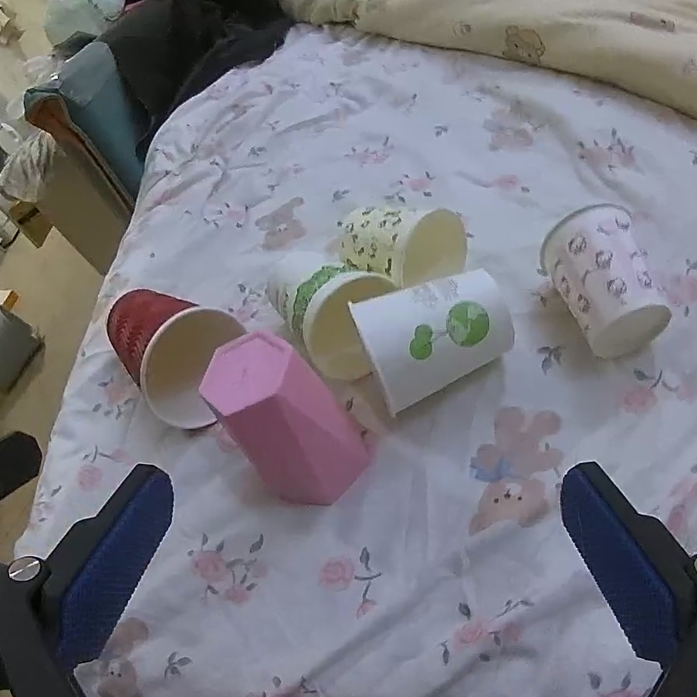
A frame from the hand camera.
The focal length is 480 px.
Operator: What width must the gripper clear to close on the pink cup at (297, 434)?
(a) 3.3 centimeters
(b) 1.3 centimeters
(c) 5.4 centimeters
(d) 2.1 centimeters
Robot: c
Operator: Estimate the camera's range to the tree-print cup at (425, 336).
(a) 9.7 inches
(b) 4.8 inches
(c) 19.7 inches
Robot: a
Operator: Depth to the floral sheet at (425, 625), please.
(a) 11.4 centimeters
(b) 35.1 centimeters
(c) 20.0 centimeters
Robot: c
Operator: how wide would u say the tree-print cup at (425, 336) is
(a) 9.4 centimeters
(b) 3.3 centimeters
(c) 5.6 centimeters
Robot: c
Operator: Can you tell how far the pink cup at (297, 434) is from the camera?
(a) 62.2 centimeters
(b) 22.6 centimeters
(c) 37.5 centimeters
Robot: b
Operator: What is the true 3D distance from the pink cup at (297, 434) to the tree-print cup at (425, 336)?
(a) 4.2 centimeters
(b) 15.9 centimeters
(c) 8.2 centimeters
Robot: c
